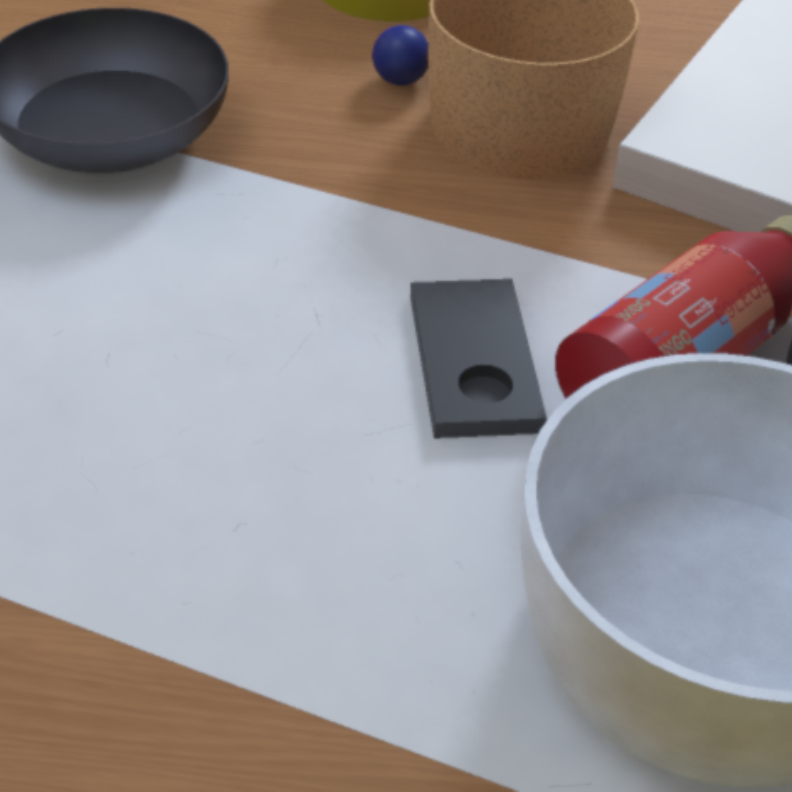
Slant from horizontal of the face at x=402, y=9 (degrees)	90
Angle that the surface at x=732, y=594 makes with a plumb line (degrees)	90
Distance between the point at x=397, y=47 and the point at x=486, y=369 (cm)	24.3
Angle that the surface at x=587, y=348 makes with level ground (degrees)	90
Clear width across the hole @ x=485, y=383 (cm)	2.5
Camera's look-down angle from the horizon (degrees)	45
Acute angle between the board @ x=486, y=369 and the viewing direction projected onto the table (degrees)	8
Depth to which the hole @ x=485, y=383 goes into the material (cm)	0.8
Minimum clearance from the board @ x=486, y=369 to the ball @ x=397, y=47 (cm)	17.5
